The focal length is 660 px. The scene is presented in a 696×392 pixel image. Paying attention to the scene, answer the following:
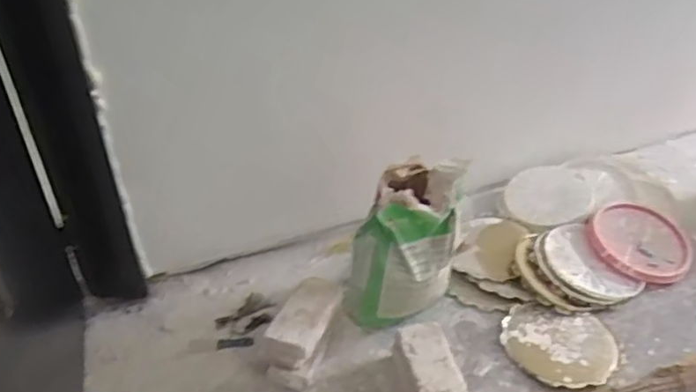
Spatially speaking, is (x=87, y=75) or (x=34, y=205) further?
(x=34, y=205)

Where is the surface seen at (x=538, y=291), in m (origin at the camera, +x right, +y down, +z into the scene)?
(0.548, 0.273, 1.872)

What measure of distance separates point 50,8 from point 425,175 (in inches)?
37.98

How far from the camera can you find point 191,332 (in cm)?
182.4

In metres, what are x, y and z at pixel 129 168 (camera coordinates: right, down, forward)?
(-0.586, -0.073, 1.771)

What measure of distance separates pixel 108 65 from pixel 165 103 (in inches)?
6.54

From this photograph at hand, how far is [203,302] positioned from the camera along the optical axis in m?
1.978

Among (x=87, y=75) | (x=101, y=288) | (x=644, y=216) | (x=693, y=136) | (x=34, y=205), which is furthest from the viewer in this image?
(x=693, y=136)

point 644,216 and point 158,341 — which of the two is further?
point 644,216

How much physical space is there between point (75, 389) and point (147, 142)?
2.107 ft

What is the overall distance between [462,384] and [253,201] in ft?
2.736

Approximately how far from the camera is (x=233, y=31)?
5.374ft

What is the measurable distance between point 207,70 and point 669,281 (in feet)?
4.825

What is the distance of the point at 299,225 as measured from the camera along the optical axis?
209.0cm

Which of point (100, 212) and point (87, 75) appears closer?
point (87, 75)

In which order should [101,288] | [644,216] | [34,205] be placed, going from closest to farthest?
[34,205]
[101,288]
[644,216]

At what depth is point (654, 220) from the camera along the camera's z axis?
83.66 inches

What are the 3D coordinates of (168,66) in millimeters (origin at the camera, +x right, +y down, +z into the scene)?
(-443, -320, 1630)

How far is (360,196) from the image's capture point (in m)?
2.060

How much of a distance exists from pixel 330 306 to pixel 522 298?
0.582 metres

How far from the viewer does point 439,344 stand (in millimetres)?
1593

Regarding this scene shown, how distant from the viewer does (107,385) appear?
5.323 ft

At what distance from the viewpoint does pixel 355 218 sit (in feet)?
6.881
